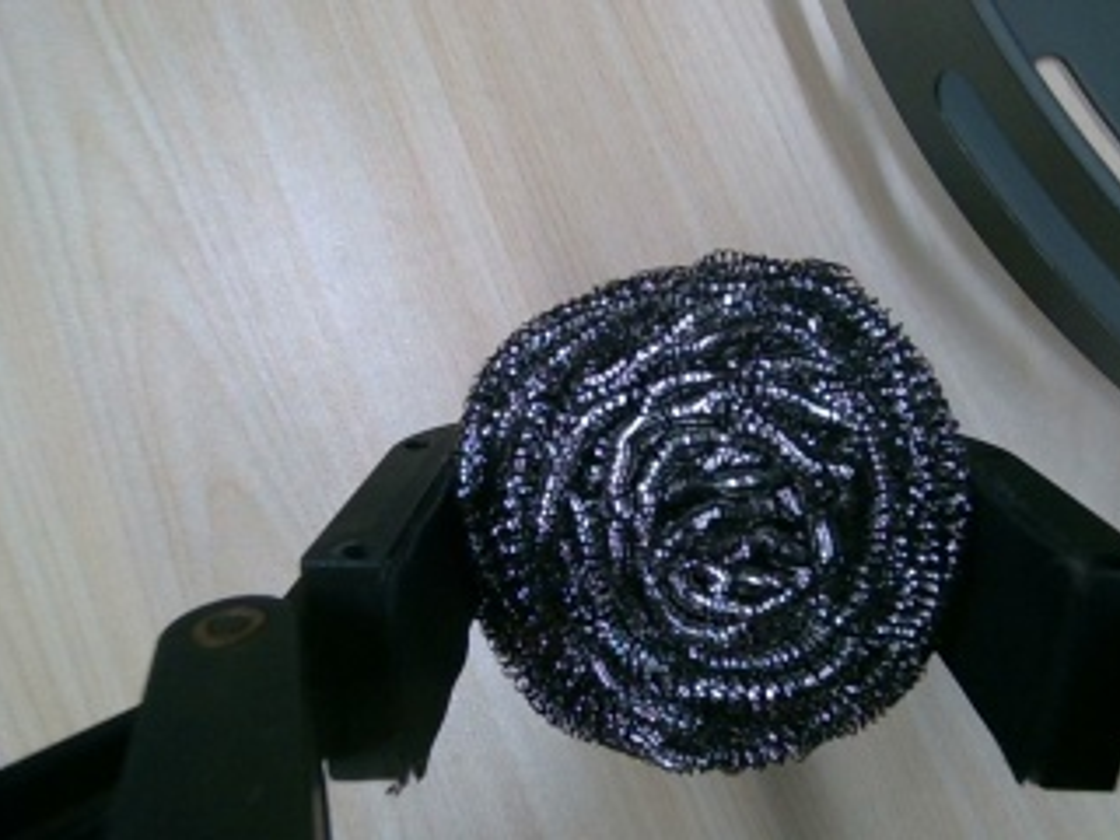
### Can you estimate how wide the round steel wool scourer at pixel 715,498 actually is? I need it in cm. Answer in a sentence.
The true width of the round steel wool scourer at pixel 715,498 is 4.5 centimetres.

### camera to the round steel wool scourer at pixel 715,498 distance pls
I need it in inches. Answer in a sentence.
In camera coordinates, the round steel wool scourer at pixel 715,498 has a depth of 2.5 inches.

